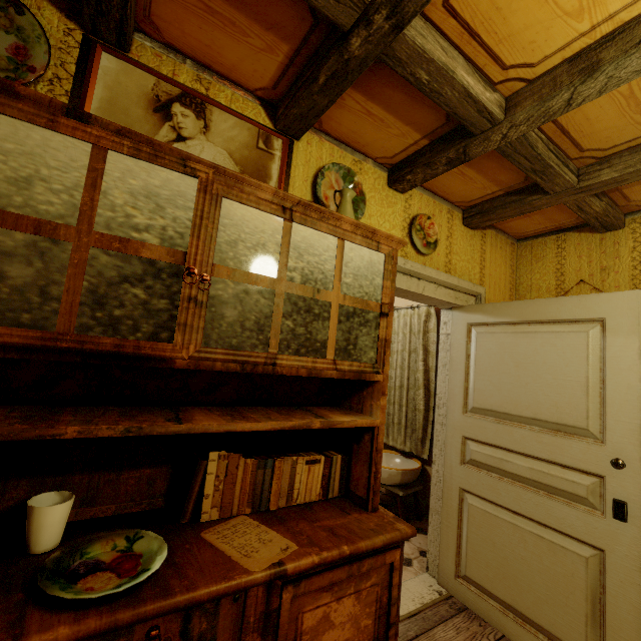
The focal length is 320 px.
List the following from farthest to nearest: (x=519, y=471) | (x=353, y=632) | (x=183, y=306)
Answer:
(x=519, y=471), (x=353, y=632), (x=183, y=306)

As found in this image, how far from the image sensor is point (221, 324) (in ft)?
3.56

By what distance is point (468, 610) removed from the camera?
2.19 metres

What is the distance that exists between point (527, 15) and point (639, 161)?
1.16 meters

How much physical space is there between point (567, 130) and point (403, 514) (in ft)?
11.0

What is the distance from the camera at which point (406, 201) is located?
2.28m

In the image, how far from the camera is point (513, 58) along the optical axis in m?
1.35

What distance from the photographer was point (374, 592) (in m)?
1.21

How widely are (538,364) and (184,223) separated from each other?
216cm

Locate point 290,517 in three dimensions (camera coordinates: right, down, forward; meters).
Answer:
(-0.12, 0.79, 1.29)

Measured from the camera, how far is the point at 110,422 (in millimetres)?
940

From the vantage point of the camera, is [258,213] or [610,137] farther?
[610,137]

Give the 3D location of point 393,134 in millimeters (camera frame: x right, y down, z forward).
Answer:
(422, -1080, 1863)

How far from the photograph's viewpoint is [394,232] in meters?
2.20

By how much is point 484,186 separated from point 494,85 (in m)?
0.90

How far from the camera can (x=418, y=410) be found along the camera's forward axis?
3.62 meters

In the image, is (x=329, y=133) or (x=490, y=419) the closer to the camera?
(x=329, y=133)

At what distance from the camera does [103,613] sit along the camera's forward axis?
75 cm

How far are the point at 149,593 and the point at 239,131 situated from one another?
184 cm

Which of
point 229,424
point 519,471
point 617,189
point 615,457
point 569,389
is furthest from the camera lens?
point 617,189

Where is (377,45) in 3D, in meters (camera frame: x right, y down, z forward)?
(0.22, -1.05, 1.22)

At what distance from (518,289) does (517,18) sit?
232cm

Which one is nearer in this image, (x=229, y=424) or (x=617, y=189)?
(x=229, y=424)
